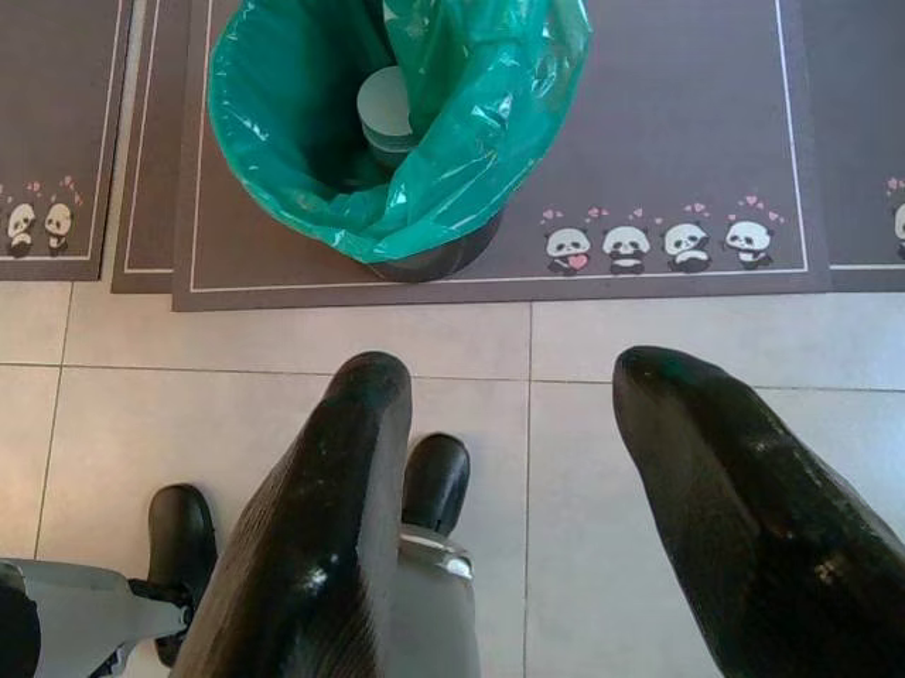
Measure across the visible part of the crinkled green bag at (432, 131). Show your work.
Actual size ≈ 24.5 cm
Opposite edges: (215, 131), (556, 131)
Apparent size = 556 - 215 = 341 px
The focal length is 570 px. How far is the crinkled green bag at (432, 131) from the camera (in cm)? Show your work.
Depth = focal length * actual size / apparent size = 570 * 24.5 / 341 = 41.0 cm
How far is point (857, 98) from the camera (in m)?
0.625
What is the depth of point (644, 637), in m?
0.584
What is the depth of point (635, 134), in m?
0.641
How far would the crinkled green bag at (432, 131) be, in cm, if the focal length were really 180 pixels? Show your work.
Depth = focal length * actual size / apparent size = 180 * 24.5 / 341 = 12.9 cm
